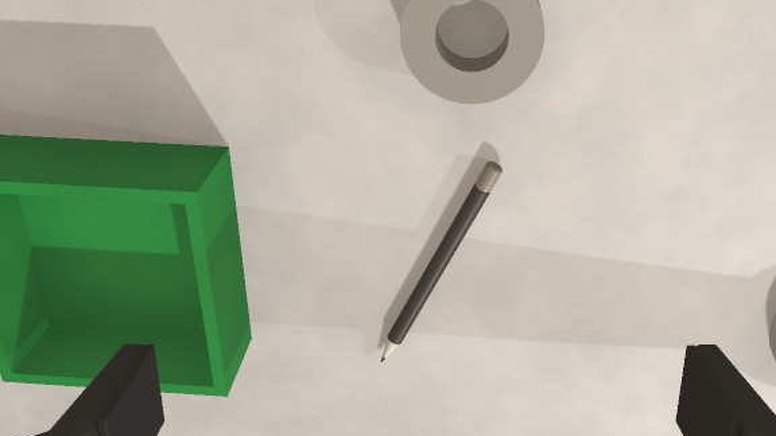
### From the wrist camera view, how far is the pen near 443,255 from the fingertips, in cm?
approximately 26.0 cm

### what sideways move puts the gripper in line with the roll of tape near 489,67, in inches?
right: 1.2 in

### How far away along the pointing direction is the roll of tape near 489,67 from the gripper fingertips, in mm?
approximately 216 mm

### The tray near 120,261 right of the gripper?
no

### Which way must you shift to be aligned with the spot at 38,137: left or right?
left

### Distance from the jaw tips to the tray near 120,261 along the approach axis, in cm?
approximately 26.7 cm

